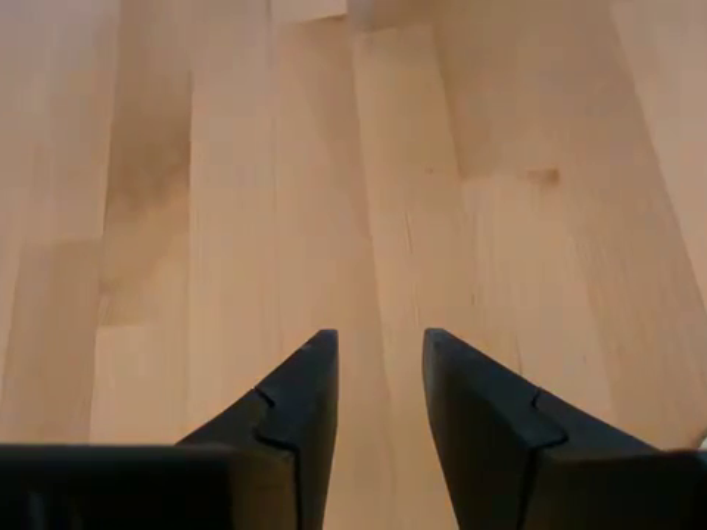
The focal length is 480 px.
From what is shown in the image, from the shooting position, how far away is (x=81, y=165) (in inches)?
10.26

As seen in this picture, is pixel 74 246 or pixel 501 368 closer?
pixel 501 368

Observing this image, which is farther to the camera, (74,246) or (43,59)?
(43,59)

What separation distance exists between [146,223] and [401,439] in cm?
16.7

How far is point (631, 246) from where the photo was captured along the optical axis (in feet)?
0.730

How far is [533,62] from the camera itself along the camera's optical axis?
257mm

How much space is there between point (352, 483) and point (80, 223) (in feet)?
0.633

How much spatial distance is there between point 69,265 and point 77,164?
6.1cm

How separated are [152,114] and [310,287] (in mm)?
141

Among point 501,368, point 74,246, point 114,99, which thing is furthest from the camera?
point 114,99

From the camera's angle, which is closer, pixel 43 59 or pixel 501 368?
pixel 501 368

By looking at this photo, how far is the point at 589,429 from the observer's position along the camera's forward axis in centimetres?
6.4

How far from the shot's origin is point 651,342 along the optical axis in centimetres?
20.9

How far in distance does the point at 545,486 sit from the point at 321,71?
251 millimetres

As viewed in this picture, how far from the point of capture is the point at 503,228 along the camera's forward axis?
230 mm

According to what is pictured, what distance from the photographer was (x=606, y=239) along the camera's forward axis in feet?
0.737

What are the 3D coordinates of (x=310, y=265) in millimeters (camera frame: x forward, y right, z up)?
(232, -21, 0)

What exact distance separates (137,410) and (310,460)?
183mm

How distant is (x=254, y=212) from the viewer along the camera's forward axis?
24.3cm

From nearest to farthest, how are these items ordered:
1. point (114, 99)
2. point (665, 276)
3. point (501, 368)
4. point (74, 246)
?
1. point (501, 368)
2. point (665, 276)
3. point (74, 246)
4. point (114, 99)

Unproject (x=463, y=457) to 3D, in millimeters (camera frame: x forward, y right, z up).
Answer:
(87, 20, -35)

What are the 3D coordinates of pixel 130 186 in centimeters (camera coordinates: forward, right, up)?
(25.4, -12.2, 4.3)

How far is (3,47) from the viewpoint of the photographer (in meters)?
0.292
